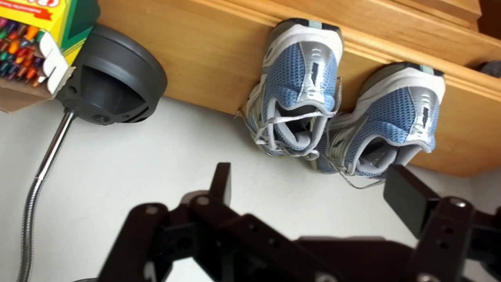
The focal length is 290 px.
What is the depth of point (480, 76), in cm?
34.2
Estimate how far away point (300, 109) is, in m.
0.295
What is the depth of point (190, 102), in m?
0.487
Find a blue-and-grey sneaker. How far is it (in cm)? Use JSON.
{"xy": [378, 135], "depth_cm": 32.8}
